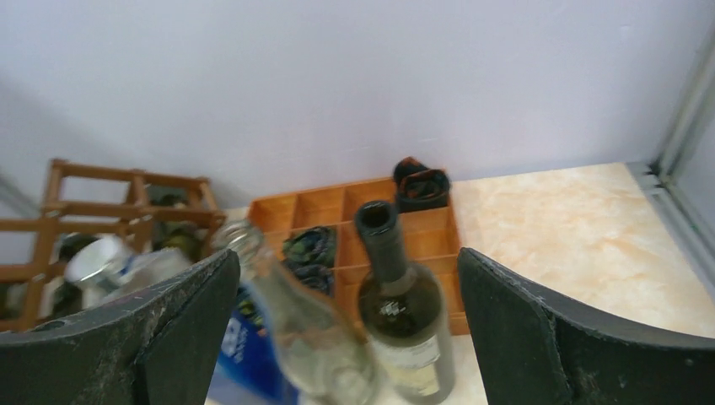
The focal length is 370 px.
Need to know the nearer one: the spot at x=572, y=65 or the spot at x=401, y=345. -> the spot at x=401, y=345
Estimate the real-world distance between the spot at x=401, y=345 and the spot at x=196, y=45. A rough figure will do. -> roughly 45 centimeters
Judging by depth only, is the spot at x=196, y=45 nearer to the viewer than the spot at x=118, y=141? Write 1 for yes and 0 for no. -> 1
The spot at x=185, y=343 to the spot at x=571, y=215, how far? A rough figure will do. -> roughly 57 centimeters
